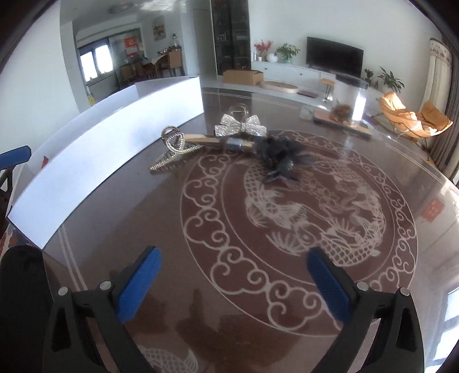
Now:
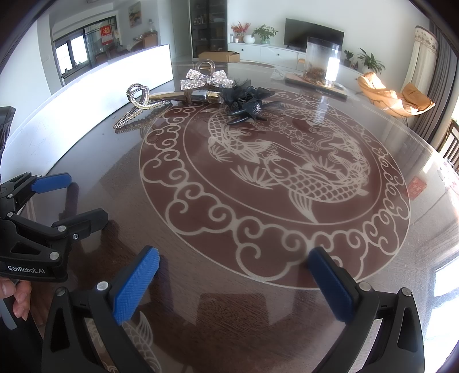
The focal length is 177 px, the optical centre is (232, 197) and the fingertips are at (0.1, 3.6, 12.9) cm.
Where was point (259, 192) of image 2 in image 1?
[289, 259]
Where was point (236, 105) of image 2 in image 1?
[270, 162]
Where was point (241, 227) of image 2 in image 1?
[273, 289]
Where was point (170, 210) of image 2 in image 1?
[215, 271]
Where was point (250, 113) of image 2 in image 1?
[284, 173]
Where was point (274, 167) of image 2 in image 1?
[303, 234]
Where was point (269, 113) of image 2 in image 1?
[300, 168]
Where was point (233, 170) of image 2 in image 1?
[268, 236]
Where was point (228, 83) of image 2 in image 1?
[261, 130]
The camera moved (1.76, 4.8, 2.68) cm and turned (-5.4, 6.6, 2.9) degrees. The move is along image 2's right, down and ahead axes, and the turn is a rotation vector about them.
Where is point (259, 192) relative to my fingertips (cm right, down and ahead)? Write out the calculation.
Same point in image 1: (289, 259)
Lens distortion: too large to triangulate
Depth by eye ≈ 14.9 cm
Right of the camera = (x - centre x) × depth / focal length = (259 - 232) × 14.9 / 177 = 2.3 cm
Down from the camera = (y - centre y) × depth / focal length = (192 - 197) × 14.9 / 177 = -0.4 cm
Offset = (right, down, depth) - fingertips = (2.3, -0.4, 14.9) - (0.1, 3.6, 12.9) = (2.2, -4.0, 2.0) cm
If I closed now, would that point be between the fingertips? no
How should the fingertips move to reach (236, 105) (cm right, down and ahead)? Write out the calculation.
Same point in image 1: (270, 162)
Lens distortion: too large to triangulate
Depth by eye ≈ 20.9 cm
Right of the camera ≈ 0.5 cm
Down from the camera ≈ -12.0 cm
Offset = (right, down, depth) - fingertips = (0.5, -12.0, 20.9) - (0.1, 3.6, 12.9) = (0.4, -15.6, 8.0) cm
If I closed now, would that point be between the fingertips? no
